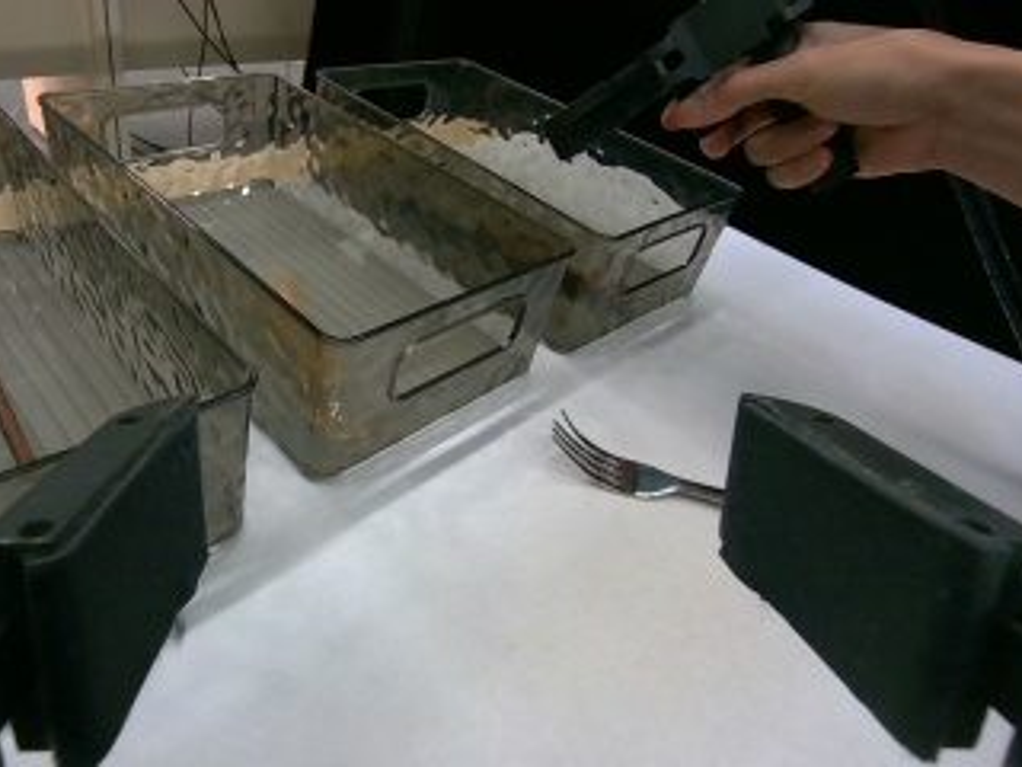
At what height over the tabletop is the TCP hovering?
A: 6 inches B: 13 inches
A
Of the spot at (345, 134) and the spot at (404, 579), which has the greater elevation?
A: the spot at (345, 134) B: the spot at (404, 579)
A
